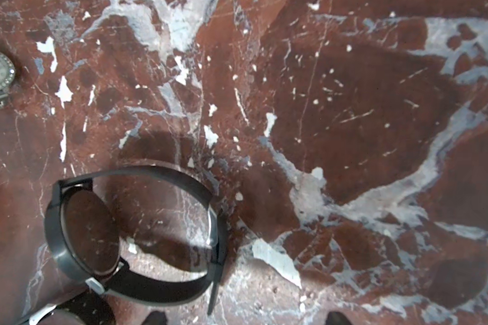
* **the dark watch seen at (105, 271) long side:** 7.5 cm
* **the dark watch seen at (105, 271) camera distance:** 13.3 cm
